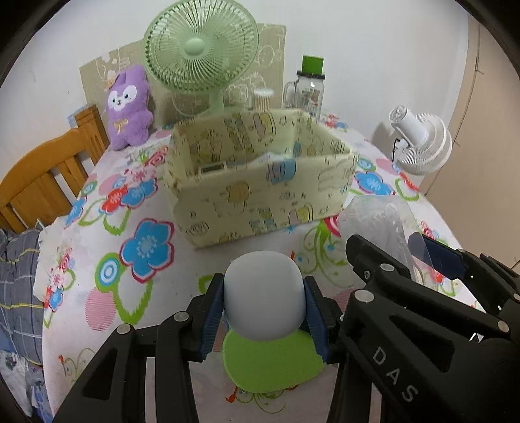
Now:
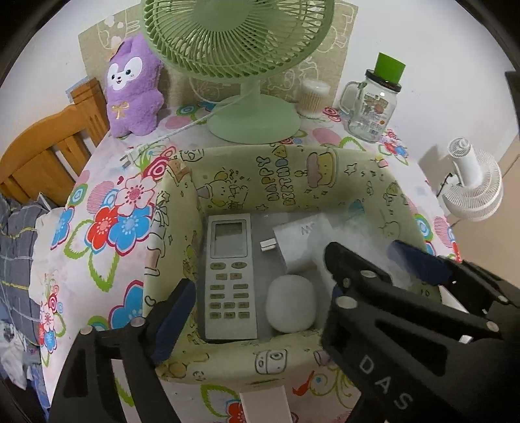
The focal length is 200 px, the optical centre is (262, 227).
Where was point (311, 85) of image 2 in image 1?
[259, 91]
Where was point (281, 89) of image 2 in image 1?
[239, 102]
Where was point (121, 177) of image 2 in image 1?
[127, 169]
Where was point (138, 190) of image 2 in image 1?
[142, 173]
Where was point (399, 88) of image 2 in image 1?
[323, 76]
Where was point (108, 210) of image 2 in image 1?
[119, 189]
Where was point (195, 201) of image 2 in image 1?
[189, 154]
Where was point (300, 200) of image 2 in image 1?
[256, 149]
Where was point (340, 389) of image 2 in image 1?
[323, 268]
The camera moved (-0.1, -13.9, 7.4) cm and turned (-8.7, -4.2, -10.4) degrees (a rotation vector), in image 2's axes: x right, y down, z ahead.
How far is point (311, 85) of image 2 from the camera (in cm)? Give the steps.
Match in image 1: (259, 91)
Lens distortion: too large to triangulate
Depth ~ 30.5 cm
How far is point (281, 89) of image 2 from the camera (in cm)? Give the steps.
Match in image 1: (239, 102)
Lens distortion: too large to triangulate
Depth ~ 37.3 cm
